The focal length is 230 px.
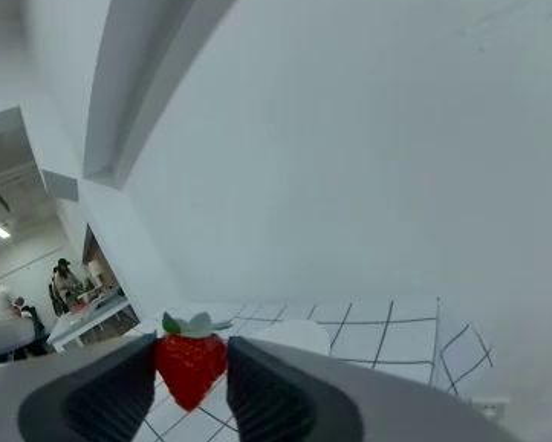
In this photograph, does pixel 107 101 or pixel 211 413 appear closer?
pixel 211 413

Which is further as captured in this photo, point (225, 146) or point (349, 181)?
point (225, 146)

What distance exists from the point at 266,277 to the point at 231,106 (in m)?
0.430

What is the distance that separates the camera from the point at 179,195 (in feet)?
2.286

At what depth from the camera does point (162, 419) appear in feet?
0.824

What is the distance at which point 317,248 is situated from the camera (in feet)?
1.607

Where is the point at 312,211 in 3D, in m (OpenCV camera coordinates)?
(0.070, -0.017, 0.461)

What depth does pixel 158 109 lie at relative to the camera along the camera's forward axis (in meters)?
0.571

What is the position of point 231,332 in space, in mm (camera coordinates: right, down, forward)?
(-79, 228, 443)

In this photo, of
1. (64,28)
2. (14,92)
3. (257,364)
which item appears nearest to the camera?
(257,364)

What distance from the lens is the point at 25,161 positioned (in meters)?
1.890

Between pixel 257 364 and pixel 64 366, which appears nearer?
pixel 64 366

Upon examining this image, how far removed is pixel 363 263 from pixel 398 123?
243 mm

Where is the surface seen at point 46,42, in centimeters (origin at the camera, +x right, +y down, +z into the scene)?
(-90.8, -82.0, 51.3)

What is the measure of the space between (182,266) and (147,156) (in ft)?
1.577

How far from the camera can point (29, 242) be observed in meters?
2.944

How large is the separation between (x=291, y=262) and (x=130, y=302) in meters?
1.124

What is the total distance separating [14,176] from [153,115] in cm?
335.8

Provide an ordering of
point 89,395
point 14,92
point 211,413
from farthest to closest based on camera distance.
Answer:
point 14,92, point 211,413, point 89,395

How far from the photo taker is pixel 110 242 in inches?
35.70

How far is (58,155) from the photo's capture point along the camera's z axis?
0.786m

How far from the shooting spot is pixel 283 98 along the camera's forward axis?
392mm

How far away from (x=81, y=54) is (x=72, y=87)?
0.208 meters
